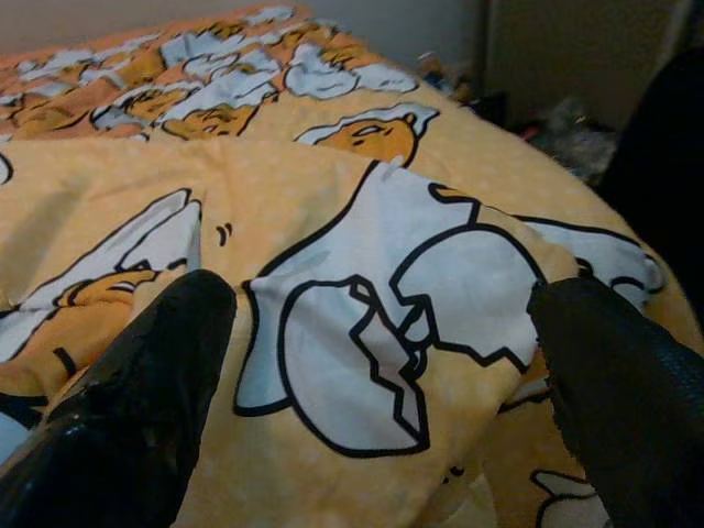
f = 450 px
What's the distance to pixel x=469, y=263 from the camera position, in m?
about 0.307m
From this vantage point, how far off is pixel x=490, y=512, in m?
about 0.390m
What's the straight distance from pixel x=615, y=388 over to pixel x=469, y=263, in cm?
about 23.9cm
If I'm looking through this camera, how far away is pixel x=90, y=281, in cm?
about 34.4cm
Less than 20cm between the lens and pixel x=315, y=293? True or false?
false
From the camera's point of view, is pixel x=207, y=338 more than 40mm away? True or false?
true
